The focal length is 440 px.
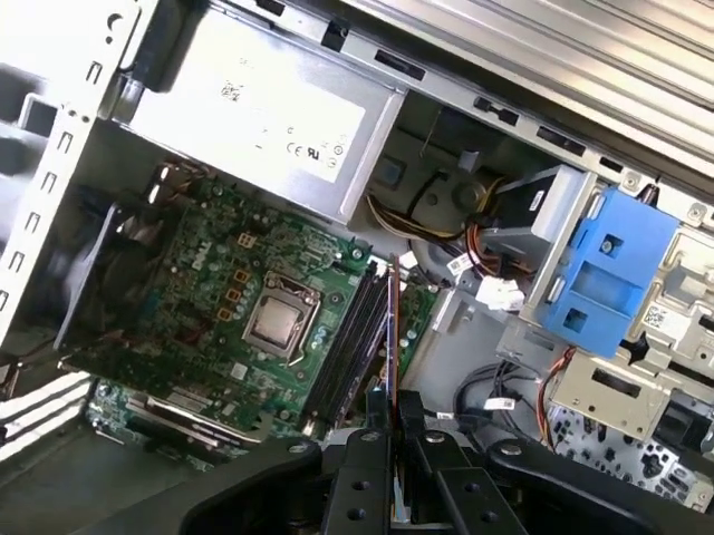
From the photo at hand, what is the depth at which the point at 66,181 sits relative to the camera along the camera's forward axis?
0.222 metres

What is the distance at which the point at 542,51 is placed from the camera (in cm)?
37.8

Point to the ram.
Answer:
[393, 319]

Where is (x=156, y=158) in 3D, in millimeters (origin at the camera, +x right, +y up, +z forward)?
(-138, 78, 302)

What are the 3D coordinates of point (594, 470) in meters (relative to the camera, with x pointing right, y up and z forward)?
(0.052, -0.043, 0.095)

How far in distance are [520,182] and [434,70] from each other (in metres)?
0.111

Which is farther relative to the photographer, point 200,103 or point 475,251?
point 475,251

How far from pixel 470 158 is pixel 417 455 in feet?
0.567

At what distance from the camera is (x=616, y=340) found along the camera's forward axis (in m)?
0.232

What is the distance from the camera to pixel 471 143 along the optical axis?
0.779 ft

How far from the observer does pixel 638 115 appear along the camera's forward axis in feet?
1.267

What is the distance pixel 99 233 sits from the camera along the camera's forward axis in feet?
0.783

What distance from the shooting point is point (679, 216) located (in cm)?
23.1

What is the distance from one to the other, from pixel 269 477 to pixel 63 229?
210mm

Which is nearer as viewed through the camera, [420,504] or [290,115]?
[420,504]

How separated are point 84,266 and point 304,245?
0.176 m

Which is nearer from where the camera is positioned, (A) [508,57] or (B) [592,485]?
(B) [592,485]

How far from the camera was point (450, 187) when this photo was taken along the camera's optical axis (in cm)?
38.9
